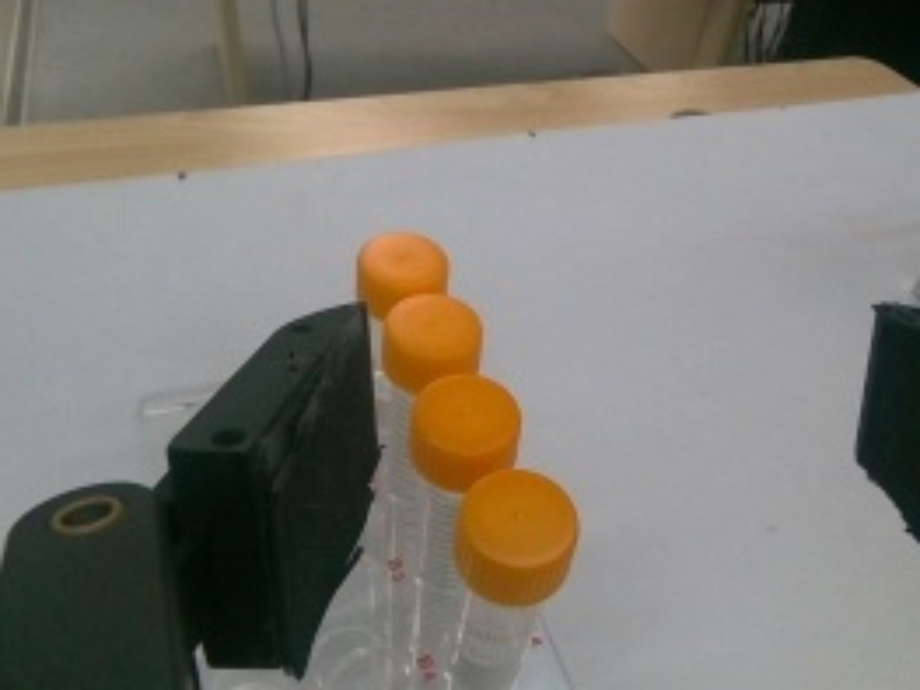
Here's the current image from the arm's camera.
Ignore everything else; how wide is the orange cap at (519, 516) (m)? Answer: Roughly 0.019 m.
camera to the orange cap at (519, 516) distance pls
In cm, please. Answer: About 12.6 cm.
